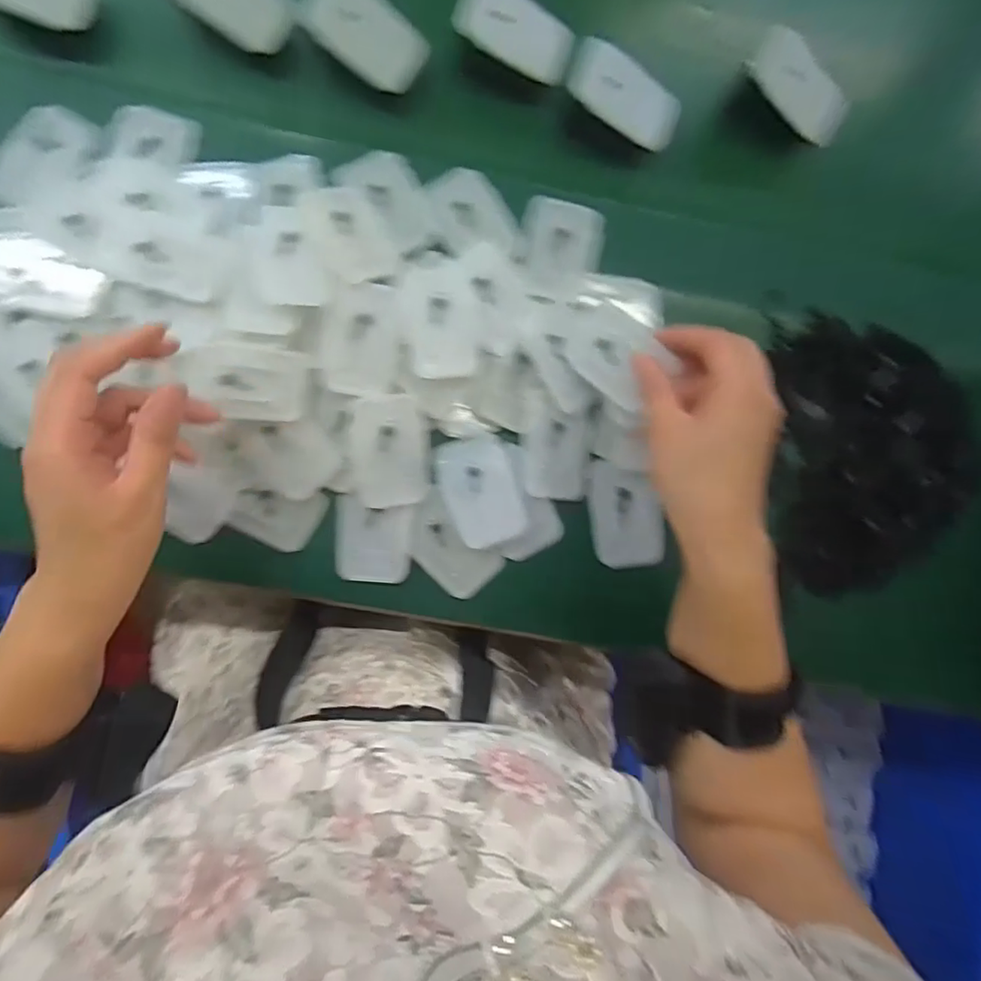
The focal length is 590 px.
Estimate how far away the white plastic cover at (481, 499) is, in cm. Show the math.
Edge pixels: (461, 440), (501, 547)
True span ≈ 7.4 cm
Apparent span = √((501 - 461)² + (547 - 440)²) = 114 px
Depth = focal length × true span / apparent span = 590 × 7.4 / 114 = 38.3 cm
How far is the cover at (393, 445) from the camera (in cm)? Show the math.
Edge pixels: (388, 394), (388, 509)
True span ≈ 7.2 cm
Apparent span = 509 - 394 = 115 px
Depth = focal length × true span / apparent span = 590 × 7.2 / 115 = 36.9 cm
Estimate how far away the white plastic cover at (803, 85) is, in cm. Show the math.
Edge pixels: (761, 37), (834, 136)
True span ≈ 7.9 cm
Apparent span = √((834 - 761)² + (136 - 37)²) = 123 px
Depth = focal length × true span / apparent span = 590 × 7.9 / 123 = 37.9 cm
